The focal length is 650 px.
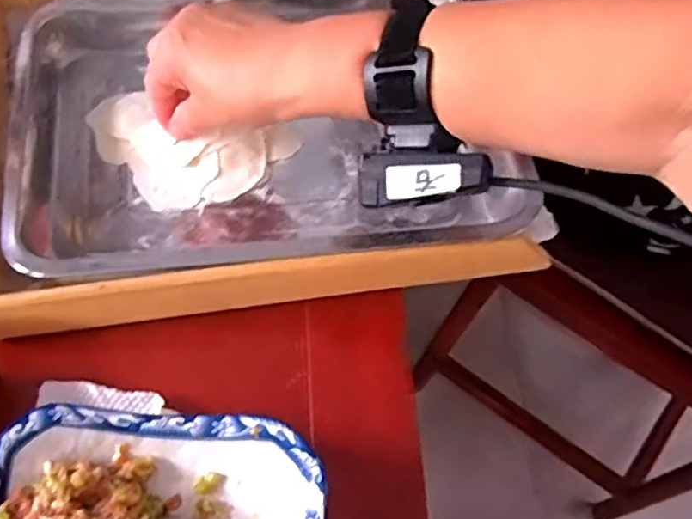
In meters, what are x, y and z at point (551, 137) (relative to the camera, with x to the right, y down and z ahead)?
(0.095, -0.056, 0.345)

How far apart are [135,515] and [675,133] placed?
0.31m

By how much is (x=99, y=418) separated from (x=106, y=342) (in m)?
0.07

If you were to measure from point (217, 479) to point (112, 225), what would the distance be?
201 mm

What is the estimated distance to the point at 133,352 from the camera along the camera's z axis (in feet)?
1.31

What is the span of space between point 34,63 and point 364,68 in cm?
27.2

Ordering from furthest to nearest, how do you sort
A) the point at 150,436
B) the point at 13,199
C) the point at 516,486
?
the point at 516,486
the point at 13,199
the point at 150,436

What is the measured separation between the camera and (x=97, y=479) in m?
0.32

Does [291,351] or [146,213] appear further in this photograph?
[146,213]

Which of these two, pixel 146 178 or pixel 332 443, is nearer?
pixel 332 443

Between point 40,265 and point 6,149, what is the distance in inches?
3.74

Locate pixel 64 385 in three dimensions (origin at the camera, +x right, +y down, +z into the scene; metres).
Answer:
(-0.173, 0.076, 0.372)

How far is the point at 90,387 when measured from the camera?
0.37 meters

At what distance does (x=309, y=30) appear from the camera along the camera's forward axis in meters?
0.38

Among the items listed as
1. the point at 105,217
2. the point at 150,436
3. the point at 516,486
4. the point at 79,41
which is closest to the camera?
the point at 150,436

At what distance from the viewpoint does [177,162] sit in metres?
0.47

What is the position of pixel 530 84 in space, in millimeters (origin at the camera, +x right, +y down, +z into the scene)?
(82, -79, 336)

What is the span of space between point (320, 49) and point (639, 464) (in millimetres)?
872

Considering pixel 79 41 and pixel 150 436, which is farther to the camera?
pixel 79 41

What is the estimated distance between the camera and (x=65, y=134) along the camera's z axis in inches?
18.74

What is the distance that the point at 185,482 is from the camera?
0.35 m

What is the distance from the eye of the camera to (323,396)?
400 millimetres

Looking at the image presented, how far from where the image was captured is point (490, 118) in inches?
13.84
